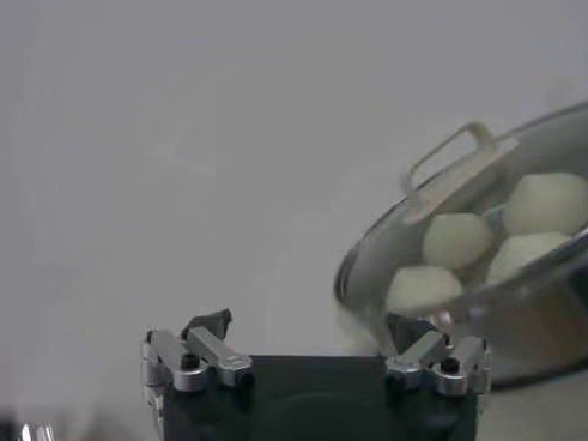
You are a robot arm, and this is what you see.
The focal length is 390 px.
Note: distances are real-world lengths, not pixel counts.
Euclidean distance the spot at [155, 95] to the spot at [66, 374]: 19 inches
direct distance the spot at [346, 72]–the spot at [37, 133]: 20 inches
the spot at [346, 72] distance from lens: 25 inches
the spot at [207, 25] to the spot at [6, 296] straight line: 21 inches
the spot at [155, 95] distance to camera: 25 inches
